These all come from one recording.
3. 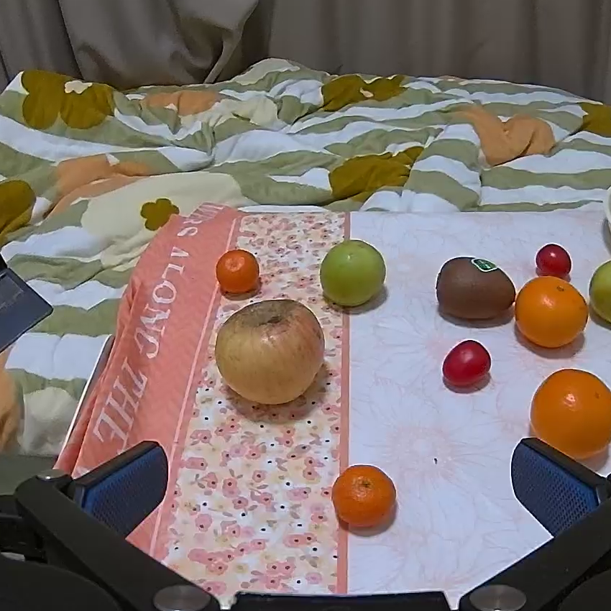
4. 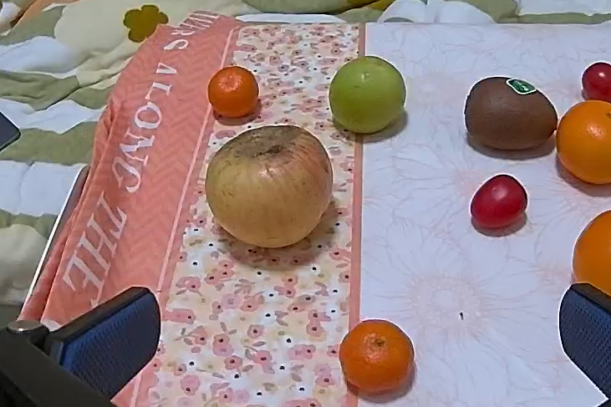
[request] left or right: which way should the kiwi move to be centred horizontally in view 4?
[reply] Left
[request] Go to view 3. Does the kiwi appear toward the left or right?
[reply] Right
